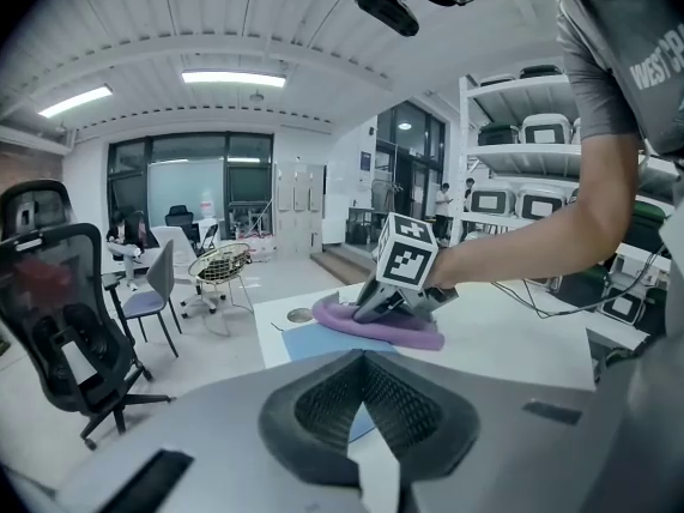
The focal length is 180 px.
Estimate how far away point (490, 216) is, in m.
0.92
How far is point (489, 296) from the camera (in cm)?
50.8
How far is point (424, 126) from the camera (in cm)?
534.4
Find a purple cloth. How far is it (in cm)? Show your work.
Pixel: (405, 331)
Edge pixels: (314, 306), (443, 343)
Span in the image = sqrt((443 - 314)**2 + (343 - 306)**2) = 134 px
True span ~ 24.5 cm
Distance = focal length * true span / span in the image = 180 * 24.5 / 134 = 32.9 cm
